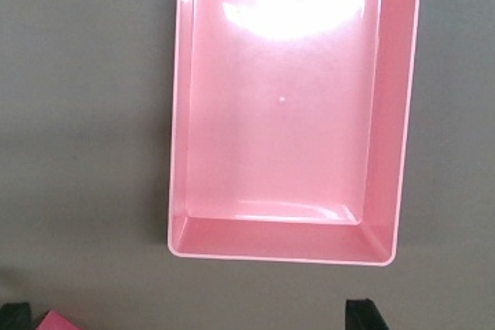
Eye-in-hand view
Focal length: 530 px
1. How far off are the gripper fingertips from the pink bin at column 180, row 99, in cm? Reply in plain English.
Measured from the fingertips, the pink bin at column 180, row 99 is 44.5 cm away.
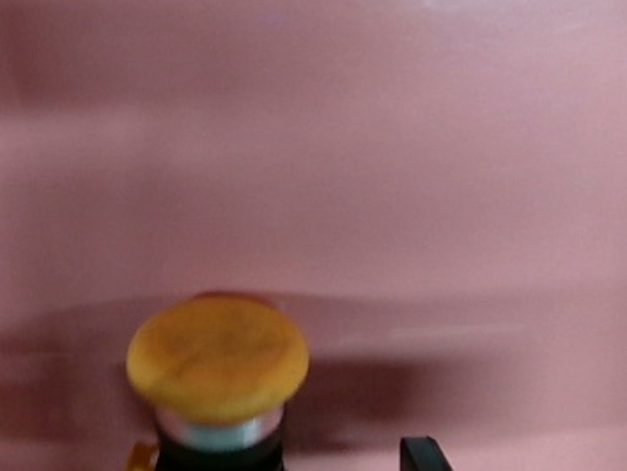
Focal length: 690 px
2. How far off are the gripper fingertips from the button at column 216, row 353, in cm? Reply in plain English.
Measured from the fingertips, the button at column 216, row 353 is 2.6 cm away.
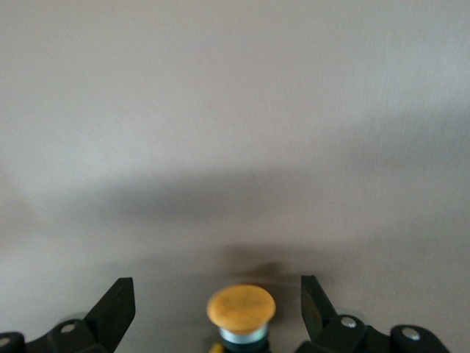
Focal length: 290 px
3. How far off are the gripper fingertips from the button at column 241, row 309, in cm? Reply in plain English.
Measured from the fingertips, the button at column 241, row 309 is 2.3 cm away.
